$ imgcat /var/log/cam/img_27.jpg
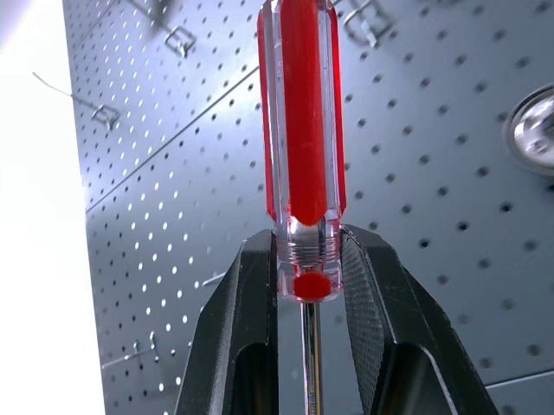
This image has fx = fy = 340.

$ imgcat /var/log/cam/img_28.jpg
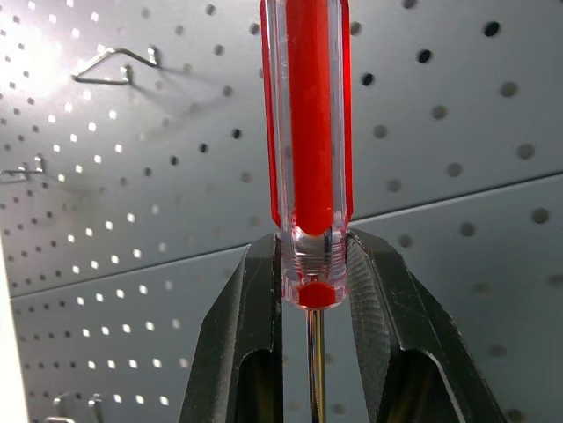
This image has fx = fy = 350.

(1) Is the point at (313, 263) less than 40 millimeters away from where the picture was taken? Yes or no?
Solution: no
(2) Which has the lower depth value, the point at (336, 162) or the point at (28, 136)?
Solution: the point at (336, 162)
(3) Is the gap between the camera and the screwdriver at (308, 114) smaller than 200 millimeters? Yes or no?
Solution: yes
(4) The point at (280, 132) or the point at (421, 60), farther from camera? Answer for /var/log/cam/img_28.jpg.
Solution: the point at (421, 60)
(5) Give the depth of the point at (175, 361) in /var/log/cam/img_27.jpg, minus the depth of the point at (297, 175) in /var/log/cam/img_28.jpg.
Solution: 231 millimeters
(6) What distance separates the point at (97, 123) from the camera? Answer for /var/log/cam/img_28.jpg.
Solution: 244 millimeters
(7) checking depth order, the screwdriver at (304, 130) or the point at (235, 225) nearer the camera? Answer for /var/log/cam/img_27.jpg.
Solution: the screwdriver at (304, 130)
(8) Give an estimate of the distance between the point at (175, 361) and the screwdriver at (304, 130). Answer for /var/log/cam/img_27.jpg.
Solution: 301 millimeters
